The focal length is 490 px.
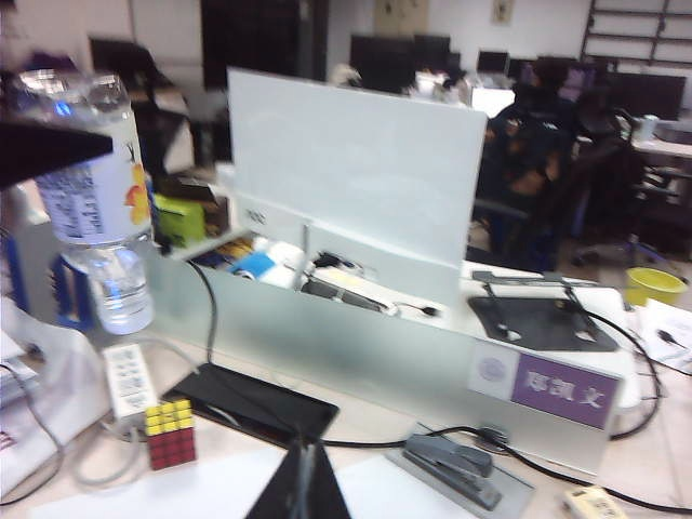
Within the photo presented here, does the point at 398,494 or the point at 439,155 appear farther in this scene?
the point at 439,155

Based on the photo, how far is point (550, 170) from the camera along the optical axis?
2882mm

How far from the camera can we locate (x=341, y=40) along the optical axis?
5546mm

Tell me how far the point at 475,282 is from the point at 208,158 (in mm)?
4131

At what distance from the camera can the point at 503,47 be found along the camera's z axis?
655.1 cm

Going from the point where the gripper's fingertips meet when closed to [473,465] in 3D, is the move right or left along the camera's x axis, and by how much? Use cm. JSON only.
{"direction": "right", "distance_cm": 16.0}

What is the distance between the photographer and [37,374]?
0.71 m

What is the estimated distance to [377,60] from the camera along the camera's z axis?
458.8 cm

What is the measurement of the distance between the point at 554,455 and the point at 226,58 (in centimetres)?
481.5

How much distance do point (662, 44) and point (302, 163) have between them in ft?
21.34

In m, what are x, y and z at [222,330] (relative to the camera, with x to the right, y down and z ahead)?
(-0.232, 0.129, 0.878)

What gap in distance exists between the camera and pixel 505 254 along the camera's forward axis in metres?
1.66

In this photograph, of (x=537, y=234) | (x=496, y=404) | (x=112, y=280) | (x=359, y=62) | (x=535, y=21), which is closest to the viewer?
(x=112, y=280)

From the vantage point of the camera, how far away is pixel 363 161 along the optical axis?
0.83m

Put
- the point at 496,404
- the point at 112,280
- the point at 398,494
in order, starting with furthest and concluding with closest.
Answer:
the point at 496,404, the point at 398,494, the point at 112,280

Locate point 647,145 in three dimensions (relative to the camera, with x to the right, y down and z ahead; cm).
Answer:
(211.4, -80.6, 354.3)

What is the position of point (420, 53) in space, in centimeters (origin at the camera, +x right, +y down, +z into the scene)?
(63.1, -190.3, 459.5)

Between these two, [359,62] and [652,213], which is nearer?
[652,213]

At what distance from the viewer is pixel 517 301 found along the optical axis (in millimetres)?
1000

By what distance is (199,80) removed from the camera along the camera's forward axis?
5248 millimetres

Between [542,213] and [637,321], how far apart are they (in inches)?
18.84

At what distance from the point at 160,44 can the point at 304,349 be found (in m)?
4.91

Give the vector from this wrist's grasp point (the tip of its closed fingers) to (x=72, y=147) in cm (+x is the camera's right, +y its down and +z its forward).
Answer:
(-15.3, -10.1, 19.1)

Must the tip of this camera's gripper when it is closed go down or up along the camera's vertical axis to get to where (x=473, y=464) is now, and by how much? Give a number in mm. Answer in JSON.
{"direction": "down", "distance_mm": 222}

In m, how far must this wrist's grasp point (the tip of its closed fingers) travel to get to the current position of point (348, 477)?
0.61

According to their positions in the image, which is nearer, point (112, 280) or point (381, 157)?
point (112, 280)

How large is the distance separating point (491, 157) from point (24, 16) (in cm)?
352.0
